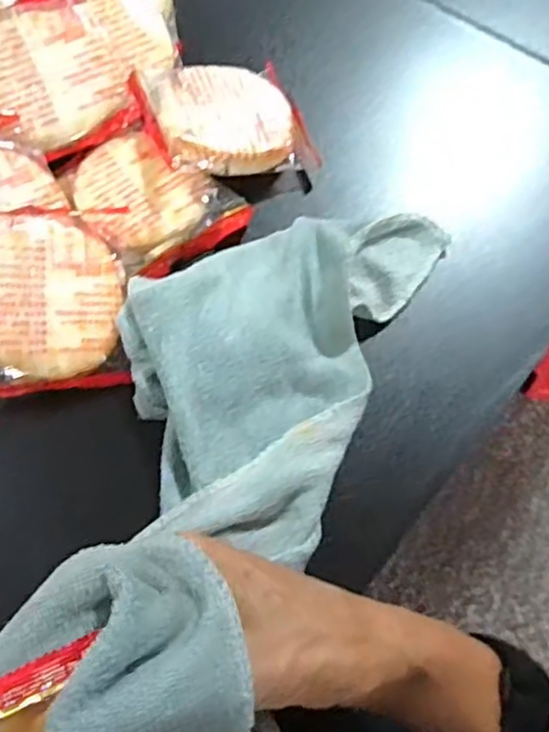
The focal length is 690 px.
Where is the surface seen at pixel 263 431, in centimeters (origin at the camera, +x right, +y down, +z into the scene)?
(-0.7, 3.2, 34.6)

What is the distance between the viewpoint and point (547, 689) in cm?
30.0

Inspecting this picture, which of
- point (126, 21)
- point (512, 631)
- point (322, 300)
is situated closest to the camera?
point (322, 300)

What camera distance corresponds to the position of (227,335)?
0.343 metres

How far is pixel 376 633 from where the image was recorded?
0.265m

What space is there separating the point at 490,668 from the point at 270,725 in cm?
9.2

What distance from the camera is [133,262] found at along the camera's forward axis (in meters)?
0.378

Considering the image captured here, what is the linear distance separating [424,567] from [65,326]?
2.777 ft

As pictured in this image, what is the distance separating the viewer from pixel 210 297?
13.74 inches

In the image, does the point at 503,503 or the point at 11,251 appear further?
the point at 503,503

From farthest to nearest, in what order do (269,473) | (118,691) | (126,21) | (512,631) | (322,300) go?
(512,631)
(126,21)
(322,300)
(269,473)
(118,691)

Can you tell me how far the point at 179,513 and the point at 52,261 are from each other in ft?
0.472

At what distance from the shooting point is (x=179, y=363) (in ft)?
1.096

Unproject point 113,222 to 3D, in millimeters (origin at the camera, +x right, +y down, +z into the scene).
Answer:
(-91, -80, 377)

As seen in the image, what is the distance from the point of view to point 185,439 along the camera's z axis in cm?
32.8

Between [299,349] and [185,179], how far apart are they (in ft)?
0.403

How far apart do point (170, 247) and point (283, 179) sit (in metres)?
0.084

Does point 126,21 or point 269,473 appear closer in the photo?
point 269,473

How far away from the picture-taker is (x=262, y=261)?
0.371m

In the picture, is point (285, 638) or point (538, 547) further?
point (538, 547)

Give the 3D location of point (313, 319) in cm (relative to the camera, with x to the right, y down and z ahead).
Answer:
(2.0, -2.6, 37.0)

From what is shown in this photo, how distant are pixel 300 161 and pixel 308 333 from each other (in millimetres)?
118

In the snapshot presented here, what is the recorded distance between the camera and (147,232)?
381 mm
